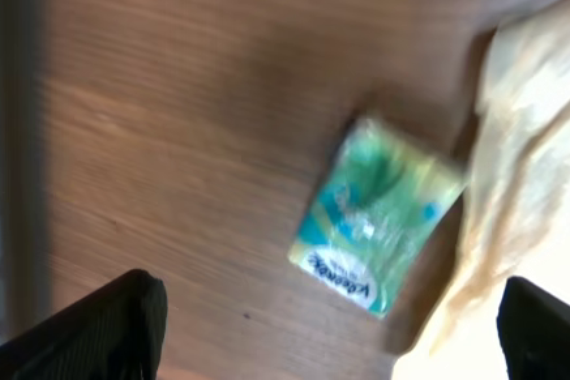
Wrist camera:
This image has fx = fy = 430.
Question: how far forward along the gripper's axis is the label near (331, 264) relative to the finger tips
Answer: About 6.9 cm.

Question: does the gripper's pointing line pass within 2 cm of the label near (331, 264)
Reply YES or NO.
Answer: NO.

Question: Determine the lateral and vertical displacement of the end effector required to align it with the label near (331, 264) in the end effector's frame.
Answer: Right 0.3 cm and down 5.2 cm.

